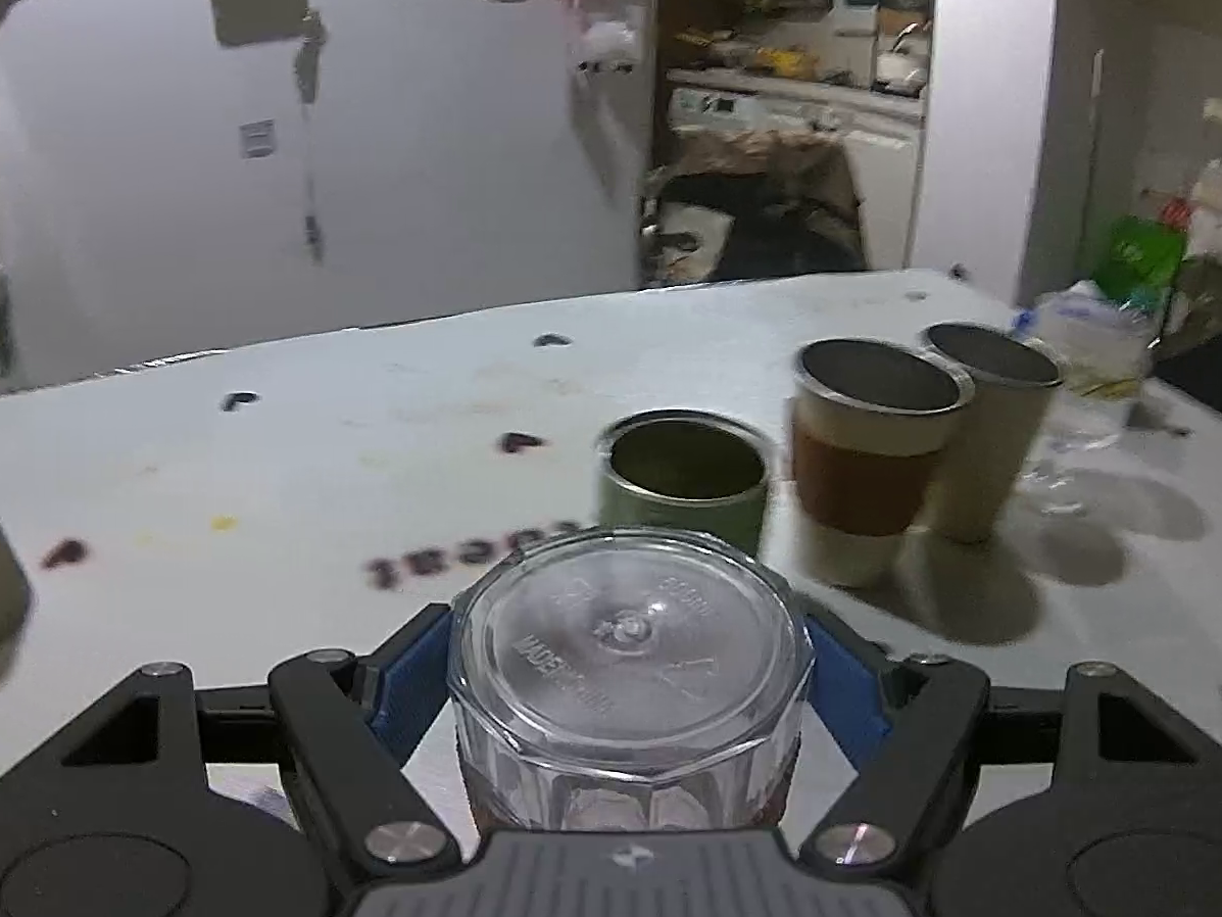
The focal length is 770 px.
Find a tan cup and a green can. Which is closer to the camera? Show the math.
Tan cup: at (873, 409), depth ≈ 29.5 cm
Green can: at (685, 470), depth ≈ 32.5 cm
Compare the depths: 29.5 < 32.5
Answer: tan cup
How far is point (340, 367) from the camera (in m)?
0.554
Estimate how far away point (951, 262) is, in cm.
190.1
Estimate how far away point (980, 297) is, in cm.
77.8
